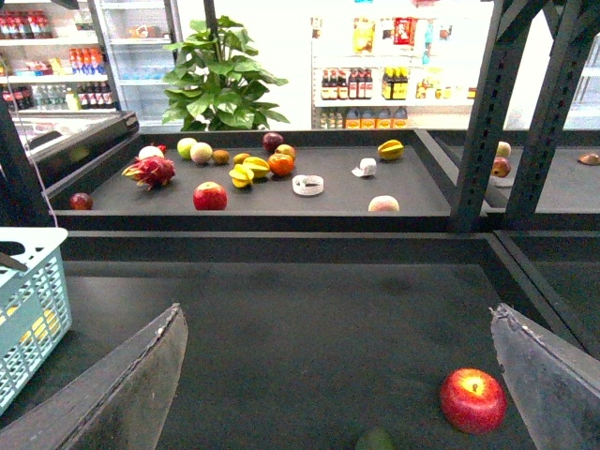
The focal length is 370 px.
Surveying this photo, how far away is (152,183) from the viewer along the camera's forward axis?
1.216 m

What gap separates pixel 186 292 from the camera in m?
0.767

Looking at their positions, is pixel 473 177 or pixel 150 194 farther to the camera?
pixel 150 194

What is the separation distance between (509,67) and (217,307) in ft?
2.282

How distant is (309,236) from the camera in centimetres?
81.7

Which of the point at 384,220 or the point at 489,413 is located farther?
the point at 384,220

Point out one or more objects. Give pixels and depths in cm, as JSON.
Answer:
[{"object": "apple", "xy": [473, 400], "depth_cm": 48.2}]

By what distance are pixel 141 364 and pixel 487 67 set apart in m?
0.760

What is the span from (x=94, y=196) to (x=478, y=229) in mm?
1113

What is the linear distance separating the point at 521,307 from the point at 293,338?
0.410 meters

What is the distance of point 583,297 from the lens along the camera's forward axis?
0.730 metres

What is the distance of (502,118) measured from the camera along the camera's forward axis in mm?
706

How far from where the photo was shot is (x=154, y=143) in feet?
5.186

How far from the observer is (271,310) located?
0.713 metres

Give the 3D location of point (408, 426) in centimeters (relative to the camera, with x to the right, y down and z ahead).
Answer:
(14.9, 27.1, 51.1)

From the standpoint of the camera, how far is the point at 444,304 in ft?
2.366

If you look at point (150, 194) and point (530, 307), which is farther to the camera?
point (150, 194)

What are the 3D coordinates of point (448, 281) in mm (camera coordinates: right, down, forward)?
(309, 109, 777)
